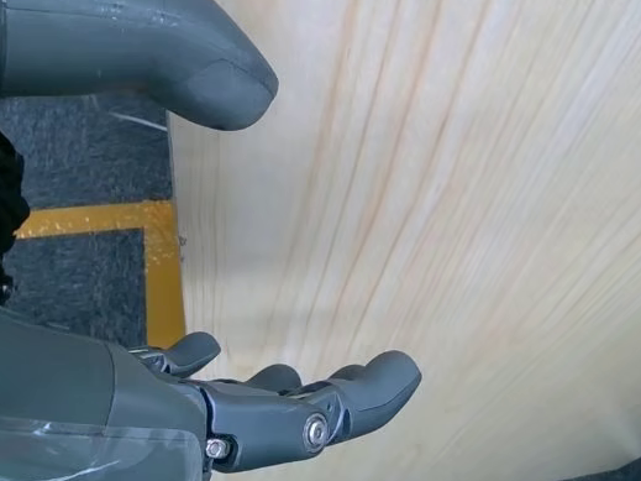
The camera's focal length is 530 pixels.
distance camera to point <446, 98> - 16 centimeters
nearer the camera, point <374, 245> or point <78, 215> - point <374, 245>
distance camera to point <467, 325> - 28 centimeters
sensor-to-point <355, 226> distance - 20 centimeters
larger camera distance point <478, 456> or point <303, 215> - point <478, 456>
